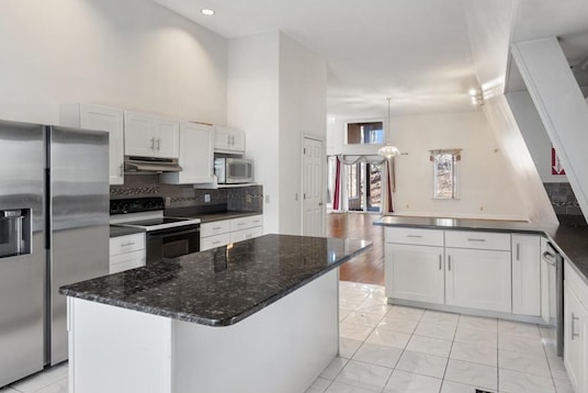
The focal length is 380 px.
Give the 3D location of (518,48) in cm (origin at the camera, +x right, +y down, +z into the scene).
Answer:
(151, -99, 251)

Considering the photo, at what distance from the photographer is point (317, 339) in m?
2.59

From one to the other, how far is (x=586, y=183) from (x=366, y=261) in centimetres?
403

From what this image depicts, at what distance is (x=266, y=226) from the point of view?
507cm

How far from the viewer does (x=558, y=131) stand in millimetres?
2452

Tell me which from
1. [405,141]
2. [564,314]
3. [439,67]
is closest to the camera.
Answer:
[564,314]

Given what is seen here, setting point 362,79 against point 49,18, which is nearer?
point 49,18

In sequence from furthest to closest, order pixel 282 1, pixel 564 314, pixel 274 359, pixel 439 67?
pixel 439 67 → pixel 282 1 → pixel 564 314 → pixel 274 359

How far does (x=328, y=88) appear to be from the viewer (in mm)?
7895

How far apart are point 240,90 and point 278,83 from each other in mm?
594

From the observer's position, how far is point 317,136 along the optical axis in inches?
232

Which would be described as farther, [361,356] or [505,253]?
[505,253]

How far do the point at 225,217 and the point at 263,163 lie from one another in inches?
37.6

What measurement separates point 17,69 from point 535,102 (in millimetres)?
3917

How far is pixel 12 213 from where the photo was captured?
103 inches

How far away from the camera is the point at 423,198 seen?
10990 millimetres

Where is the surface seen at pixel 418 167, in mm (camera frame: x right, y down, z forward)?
(3666, -854, 11063)

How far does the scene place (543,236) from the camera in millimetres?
3406

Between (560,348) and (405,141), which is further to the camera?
(405,141)

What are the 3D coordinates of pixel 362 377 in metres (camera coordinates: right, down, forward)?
(0.48, 1.25, 2.61)

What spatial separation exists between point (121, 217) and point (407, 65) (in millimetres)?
4985

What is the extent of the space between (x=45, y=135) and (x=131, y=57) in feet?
5.36

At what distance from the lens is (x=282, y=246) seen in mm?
2626
